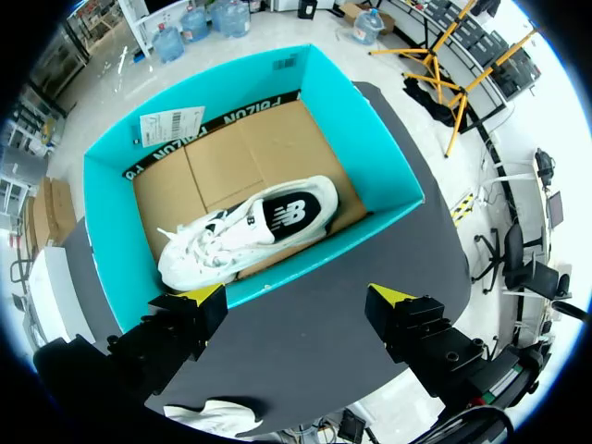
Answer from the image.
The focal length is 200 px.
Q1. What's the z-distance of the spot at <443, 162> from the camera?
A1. The camera is 131.7 centimetres from the spot at <443, 162>.

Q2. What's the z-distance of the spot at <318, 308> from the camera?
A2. The camera is 31.7 centimetres from the spot at <318, 308>.

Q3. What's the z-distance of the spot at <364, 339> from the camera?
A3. The camera is 31.8 centimetres from the spot at <364, 339>.

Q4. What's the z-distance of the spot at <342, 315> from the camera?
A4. The camera is 32.0 centimetres from the spot at <342, 315>.

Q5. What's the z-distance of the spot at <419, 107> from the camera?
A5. The camera is 137.3 centimetres from the spot at <419, 107>.

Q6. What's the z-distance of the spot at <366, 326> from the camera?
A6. The camera is 32.2 centimetres from the spot at <366, 326>.

